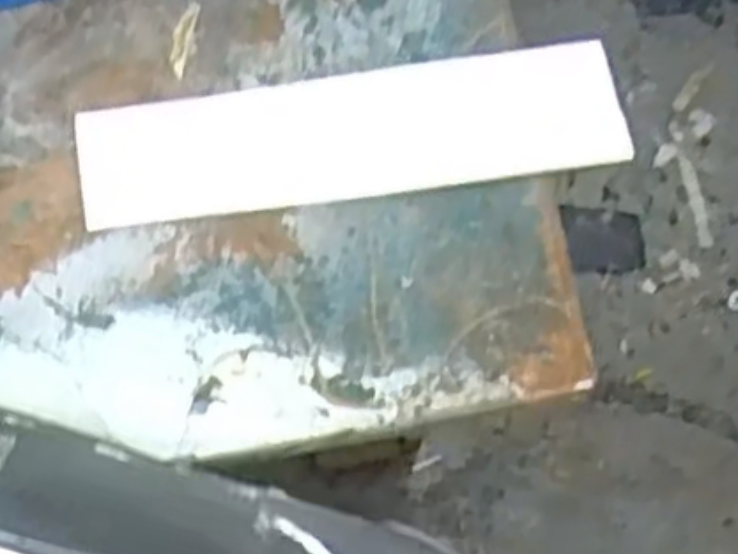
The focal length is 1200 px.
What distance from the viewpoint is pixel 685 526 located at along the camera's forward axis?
1.265 metres

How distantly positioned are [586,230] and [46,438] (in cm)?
92.6

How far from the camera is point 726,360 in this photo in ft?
4.307

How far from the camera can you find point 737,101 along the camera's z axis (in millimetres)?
1383

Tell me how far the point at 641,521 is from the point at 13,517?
2.977 ft

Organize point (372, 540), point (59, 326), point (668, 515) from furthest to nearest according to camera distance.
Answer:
point (668, 515) → point (59, 326) → point (372, 540)

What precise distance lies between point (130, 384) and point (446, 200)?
0.166 metres

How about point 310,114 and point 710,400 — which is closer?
point 310,114

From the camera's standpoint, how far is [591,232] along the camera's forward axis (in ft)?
4.339

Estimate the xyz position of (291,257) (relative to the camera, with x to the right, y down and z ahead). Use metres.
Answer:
(-0.035, -0.009, 0.544)

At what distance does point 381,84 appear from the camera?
56.4 centimetres

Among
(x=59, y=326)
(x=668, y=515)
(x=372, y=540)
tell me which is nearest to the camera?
(x=372, y=540)

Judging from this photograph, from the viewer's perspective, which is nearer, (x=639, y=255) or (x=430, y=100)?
(x=430, y=100)

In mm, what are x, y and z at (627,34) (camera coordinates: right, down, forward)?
(295, -278, 1395)

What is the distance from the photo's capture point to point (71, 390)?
525mm

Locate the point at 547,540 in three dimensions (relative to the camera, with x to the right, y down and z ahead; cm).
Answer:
(18.4, 27.3, 125.6)

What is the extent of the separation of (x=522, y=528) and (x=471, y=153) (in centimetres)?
77.8

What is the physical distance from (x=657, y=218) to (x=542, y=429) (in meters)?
0.268

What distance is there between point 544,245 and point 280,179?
123 millimetres

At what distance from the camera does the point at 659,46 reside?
54.79 inches

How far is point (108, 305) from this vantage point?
1.757 feet

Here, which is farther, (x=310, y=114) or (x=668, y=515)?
(x=668, y=515)

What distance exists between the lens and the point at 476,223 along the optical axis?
0.551 meters
